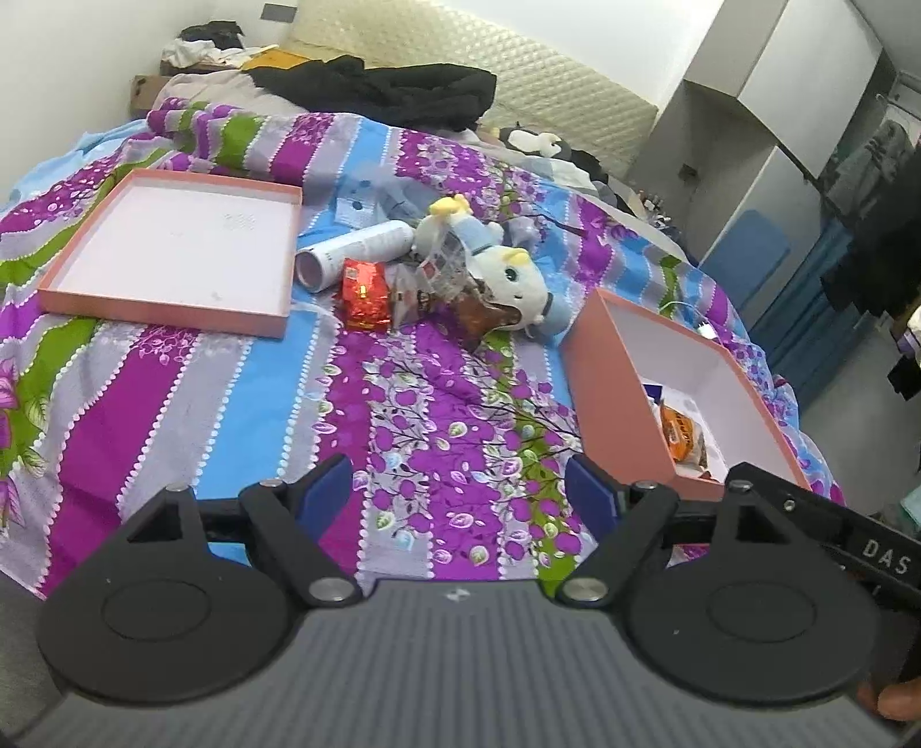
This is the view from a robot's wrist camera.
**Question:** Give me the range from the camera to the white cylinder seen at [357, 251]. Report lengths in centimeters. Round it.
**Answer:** approximately 55 cm

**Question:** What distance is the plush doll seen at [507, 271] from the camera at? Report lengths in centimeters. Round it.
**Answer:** approximately 58 cm

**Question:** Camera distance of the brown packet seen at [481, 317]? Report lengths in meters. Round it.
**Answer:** approximately 0.53 m

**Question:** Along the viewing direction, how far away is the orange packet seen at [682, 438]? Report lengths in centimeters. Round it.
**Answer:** approximately 54 cm

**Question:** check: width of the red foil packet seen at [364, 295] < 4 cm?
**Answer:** no

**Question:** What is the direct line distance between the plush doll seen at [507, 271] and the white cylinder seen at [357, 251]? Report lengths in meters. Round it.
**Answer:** approximately 0.20 m

